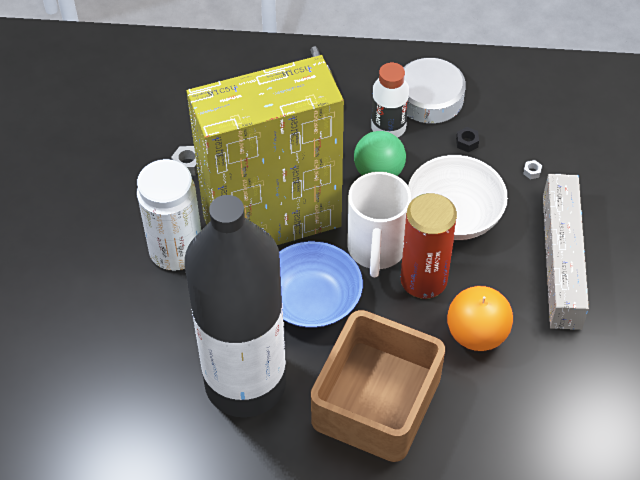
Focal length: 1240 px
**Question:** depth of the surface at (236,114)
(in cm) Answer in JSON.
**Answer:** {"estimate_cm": 126}

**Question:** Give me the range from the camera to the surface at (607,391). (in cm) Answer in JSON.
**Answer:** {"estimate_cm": 133}

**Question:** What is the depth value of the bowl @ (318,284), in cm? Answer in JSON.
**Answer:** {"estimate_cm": 140}

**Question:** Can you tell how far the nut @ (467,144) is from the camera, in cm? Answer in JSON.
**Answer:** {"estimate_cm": 150}

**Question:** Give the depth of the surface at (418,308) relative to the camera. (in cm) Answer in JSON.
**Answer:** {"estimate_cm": 139}

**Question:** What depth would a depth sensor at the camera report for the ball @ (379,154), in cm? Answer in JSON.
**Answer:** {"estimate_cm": 144}

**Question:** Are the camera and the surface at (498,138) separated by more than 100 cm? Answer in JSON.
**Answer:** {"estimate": true}

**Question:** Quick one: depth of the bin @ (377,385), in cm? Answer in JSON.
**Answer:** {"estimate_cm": 133}

